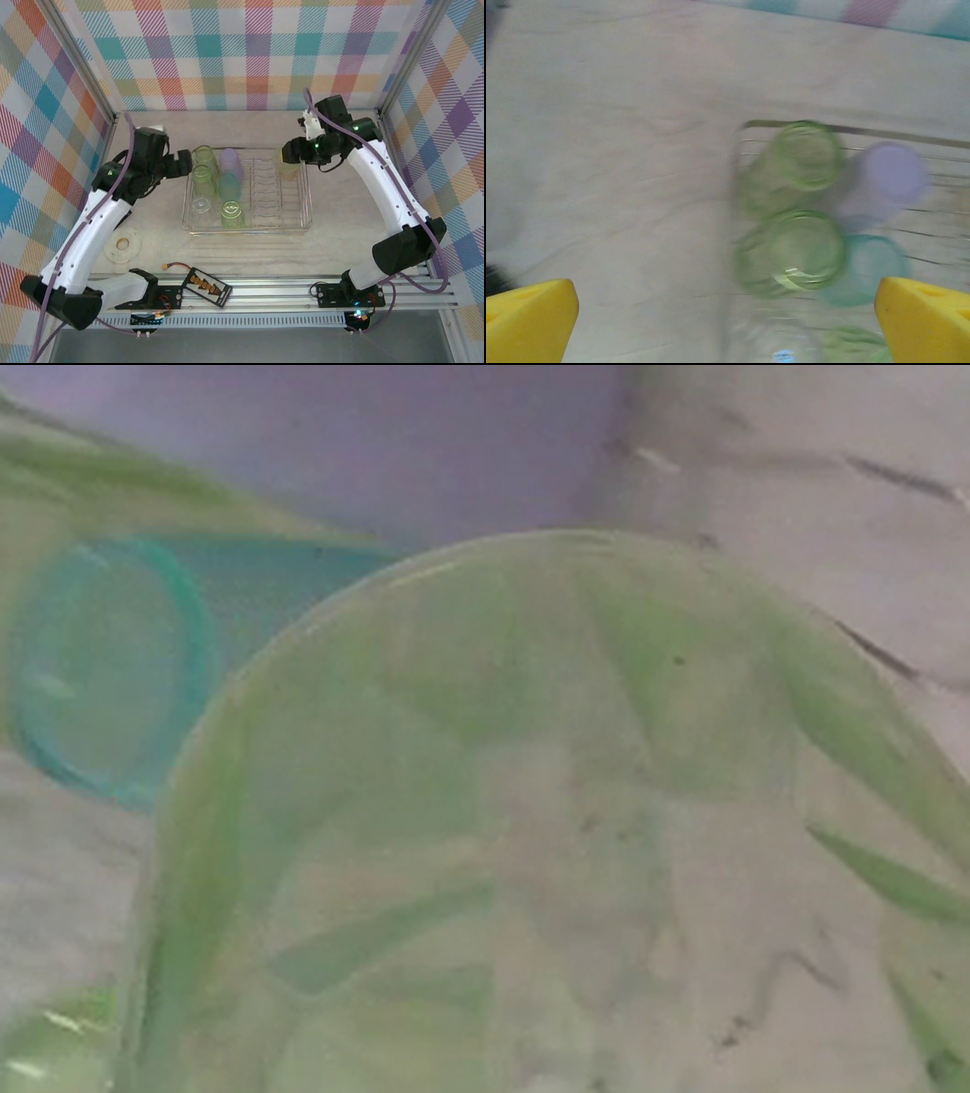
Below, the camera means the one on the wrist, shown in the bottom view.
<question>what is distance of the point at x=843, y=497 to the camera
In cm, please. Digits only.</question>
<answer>34.7</answer>
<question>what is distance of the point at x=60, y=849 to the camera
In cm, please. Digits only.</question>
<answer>41.0</answer>
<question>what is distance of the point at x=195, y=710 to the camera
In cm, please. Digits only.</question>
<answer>28.7</answer>
